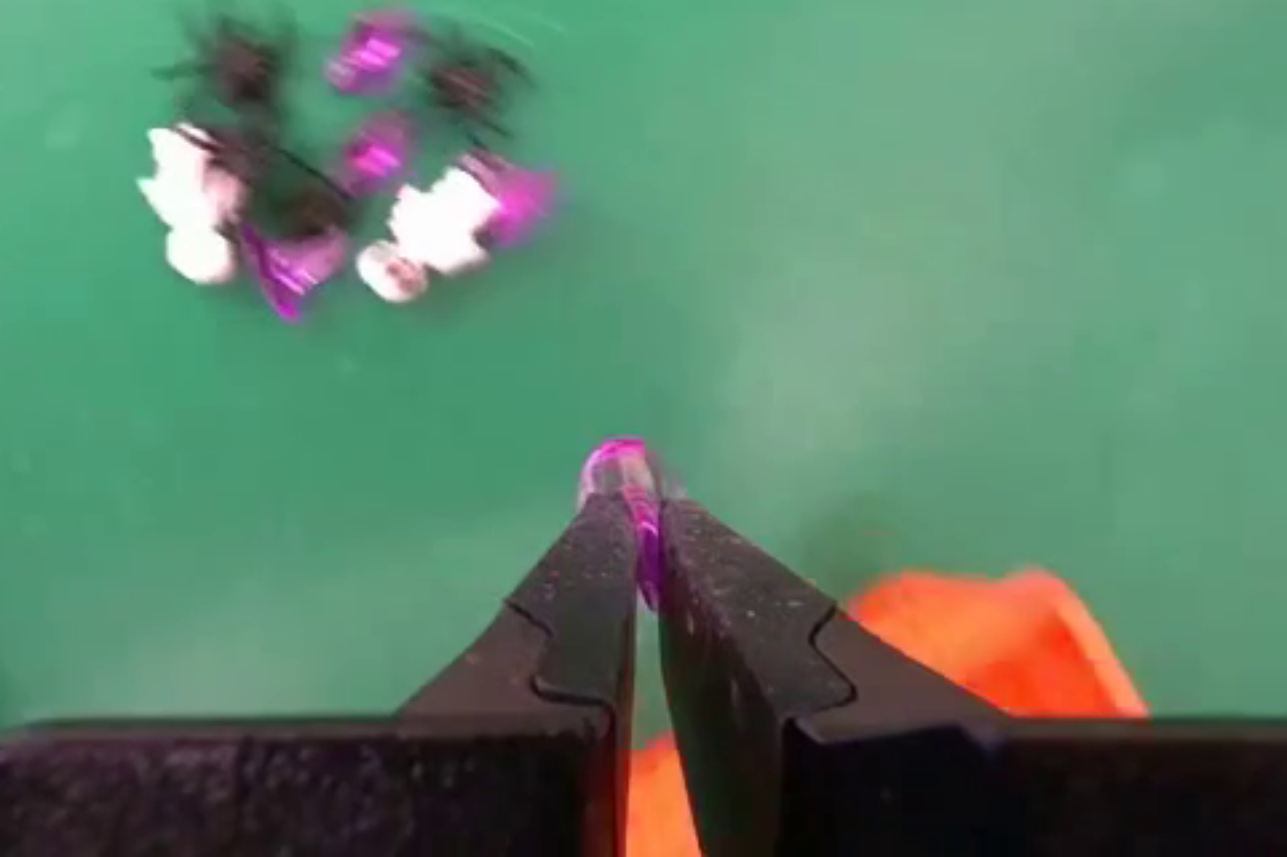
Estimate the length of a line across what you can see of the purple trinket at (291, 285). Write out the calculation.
Actual size ~ 1.9 cm
Opposite edges: (289, 320), (294, 242)
Size in the image = sqrt((294 - 289)**2 + (320 - 242)**2) = 78 px
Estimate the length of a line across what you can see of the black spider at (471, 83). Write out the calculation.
Actual size ~ 1.9 cm
Opposite edges: (429, 64), (502, 98)
Size in the image = sqrt((502 - 429)**2 + (98 - 64)**2) = 81 px
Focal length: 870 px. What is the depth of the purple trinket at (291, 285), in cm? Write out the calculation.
Depth = focal length * actual size / size in the image = 870 * 1.9 / 78 = 21.2 cm
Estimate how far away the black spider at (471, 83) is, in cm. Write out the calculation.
Depth = focal length * actual size / size in the image = 870 * 1.9 / 81 = 20.4 cm
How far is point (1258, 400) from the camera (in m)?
0.235
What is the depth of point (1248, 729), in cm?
3.6
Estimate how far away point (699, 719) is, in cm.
8.2
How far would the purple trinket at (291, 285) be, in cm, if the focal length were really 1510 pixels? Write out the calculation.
Depth = focal length * actual size / size in the image = 1510 * 1.9 / 78 = 36.8 cm
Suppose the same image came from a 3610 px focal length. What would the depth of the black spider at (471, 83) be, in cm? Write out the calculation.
Depth = focal length * actual size / size in the image = 3610 * 1.9 / 81 = 84.7 cm
